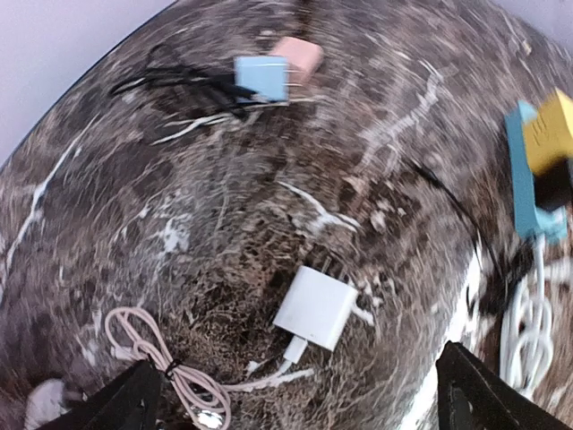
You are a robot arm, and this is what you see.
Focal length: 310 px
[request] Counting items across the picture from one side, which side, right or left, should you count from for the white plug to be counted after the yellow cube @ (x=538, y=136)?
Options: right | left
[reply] right
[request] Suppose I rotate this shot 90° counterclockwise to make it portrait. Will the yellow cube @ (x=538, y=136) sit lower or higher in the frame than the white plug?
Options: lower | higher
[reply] higher
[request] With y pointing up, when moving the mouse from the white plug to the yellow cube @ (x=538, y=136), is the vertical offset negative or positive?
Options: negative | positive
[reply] positive
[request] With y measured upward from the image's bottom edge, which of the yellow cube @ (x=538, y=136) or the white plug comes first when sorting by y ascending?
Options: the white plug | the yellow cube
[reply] the white plug
